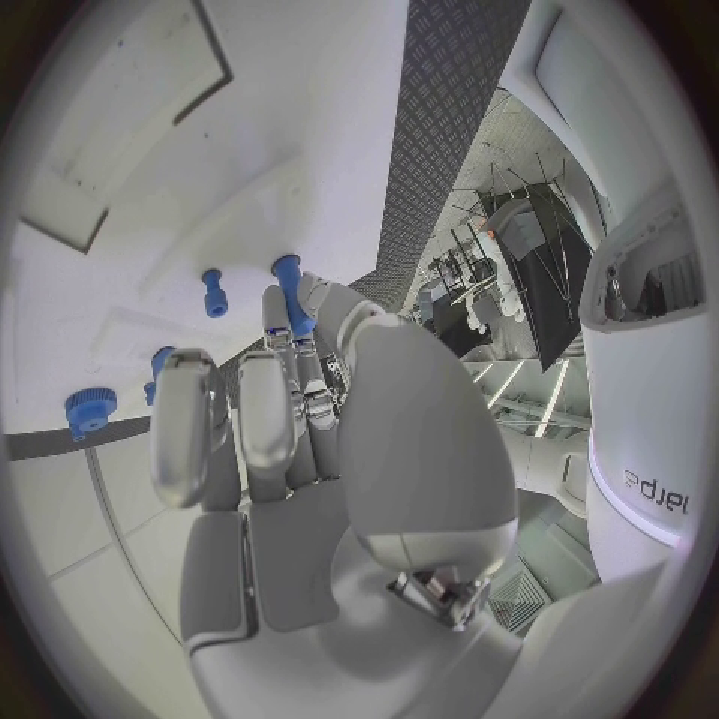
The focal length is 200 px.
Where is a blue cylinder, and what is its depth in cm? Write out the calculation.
Location: (216, 300)
Edges: (212, 270), (217, 316)
Size in pixels = √((217 - 212)² + (316 - 270)²) = 46 px
Physical size ≈ 2.2 cm
Depth = focal length × physical size / size in pixels = 200 × 2.2 / 46 = 9.6 cm
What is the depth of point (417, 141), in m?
0.090
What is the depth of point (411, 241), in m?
0.215
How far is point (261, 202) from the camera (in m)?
0.079
